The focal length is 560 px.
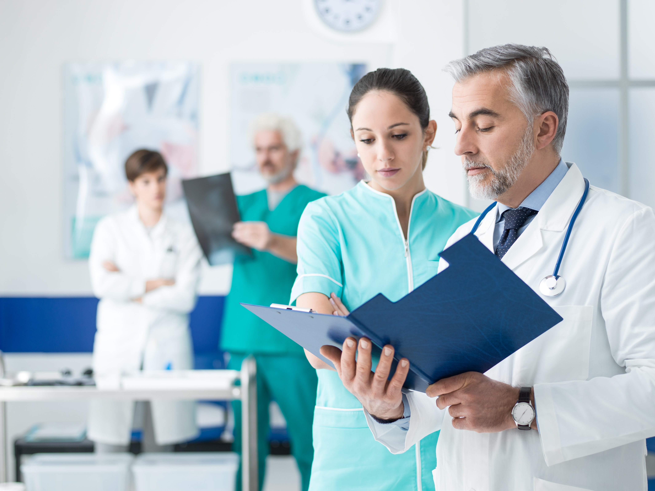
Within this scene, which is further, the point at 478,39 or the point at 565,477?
the point at 478,39

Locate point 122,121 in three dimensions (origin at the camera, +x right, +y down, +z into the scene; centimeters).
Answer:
(-129, -78, 353)

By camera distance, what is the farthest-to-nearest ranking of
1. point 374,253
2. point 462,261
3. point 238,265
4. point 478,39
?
1. point 238,265
2. point 478,39
3. point 374,253
4. point 462,261

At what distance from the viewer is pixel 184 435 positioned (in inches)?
113

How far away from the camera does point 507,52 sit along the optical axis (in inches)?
39.2

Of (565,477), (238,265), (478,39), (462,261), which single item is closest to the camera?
(462,261)

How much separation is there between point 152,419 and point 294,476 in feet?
3.07

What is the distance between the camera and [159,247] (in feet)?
9.69

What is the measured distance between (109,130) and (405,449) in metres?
3.11

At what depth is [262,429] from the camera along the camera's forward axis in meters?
2.62

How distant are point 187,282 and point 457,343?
2258mm

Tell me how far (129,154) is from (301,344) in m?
2.92

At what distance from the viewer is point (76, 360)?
11.7 feet

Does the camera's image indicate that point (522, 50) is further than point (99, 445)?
No

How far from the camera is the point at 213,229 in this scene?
8.63 ft

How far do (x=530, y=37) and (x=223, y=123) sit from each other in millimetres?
2232

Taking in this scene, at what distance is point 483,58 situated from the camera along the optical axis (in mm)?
1013

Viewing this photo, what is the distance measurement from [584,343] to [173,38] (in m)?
3.32

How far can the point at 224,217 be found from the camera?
2.62 metres

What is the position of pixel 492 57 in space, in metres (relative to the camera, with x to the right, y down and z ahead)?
(0.30, -0.34, 1.01)

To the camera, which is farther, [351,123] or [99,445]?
[99,445]

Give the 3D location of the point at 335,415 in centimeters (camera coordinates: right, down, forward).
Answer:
(2, 40, 132)

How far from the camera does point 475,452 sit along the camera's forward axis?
0.97 m
